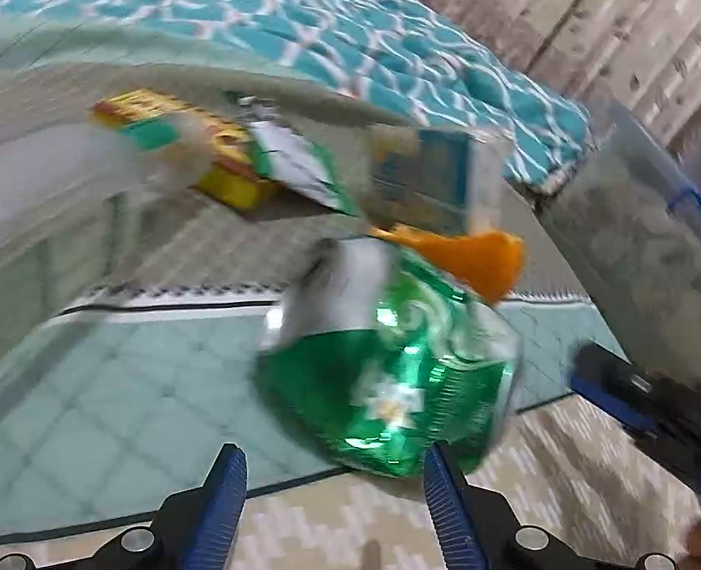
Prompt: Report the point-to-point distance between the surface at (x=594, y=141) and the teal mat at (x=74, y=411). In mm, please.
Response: 695

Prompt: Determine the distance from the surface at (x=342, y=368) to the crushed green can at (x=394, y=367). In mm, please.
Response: 19

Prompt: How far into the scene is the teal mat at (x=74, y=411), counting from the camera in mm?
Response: 127

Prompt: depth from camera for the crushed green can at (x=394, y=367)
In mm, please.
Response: 157

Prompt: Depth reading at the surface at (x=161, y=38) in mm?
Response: 315

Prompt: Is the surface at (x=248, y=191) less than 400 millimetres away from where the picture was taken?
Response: Yes.

